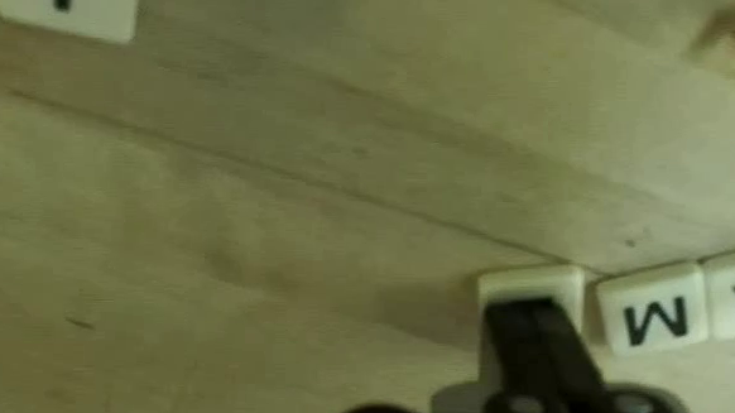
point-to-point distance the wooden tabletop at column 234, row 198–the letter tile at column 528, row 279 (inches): 2.1
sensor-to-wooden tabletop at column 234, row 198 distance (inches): 6.1
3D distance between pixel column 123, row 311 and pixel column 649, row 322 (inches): 3.8
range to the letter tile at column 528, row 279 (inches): 6.6
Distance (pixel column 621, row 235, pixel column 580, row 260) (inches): 0.3
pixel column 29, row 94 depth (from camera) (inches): 5.6
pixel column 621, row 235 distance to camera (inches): 6.4
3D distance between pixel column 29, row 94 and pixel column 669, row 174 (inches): 4.0
